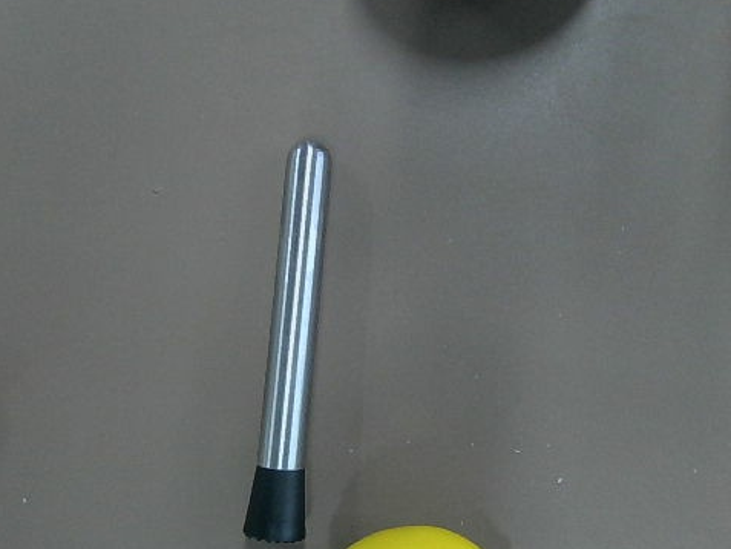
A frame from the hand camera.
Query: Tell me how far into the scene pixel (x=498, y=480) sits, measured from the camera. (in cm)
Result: 36.2
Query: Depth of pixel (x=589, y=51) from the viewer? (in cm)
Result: 38.4
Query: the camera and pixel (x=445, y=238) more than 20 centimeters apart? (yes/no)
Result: yes
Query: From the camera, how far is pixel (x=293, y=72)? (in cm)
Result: 40.4
